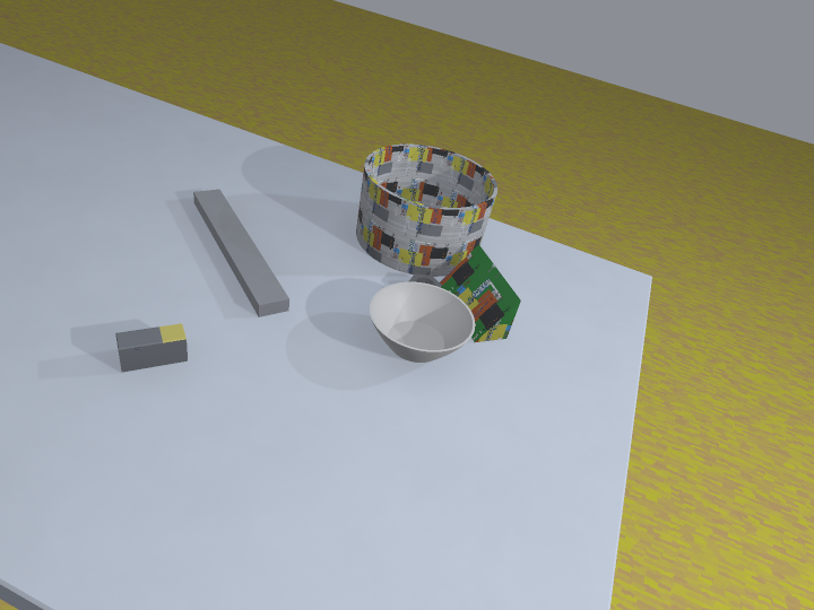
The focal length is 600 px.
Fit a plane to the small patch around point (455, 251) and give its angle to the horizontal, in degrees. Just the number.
89
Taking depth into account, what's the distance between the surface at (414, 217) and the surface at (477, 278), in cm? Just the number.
9
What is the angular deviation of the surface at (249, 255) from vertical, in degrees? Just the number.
90
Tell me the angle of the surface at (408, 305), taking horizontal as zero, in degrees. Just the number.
55
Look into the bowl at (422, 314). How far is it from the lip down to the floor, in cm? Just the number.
3
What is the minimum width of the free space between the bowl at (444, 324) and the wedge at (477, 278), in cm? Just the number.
3
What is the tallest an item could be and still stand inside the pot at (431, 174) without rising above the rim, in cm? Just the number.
8
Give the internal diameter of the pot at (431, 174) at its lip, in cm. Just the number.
14
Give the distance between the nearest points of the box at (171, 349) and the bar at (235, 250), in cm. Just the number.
7
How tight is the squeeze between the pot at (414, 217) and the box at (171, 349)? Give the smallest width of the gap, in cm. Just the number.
24
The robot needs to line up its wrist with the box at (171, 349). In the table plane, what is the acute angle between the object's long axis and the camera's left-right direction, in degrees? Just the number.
25
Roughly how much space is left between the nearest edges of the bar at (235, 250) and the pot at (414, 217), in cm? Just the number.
12
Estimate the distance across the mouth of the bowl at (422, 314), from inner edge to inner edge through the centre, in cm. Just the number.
10
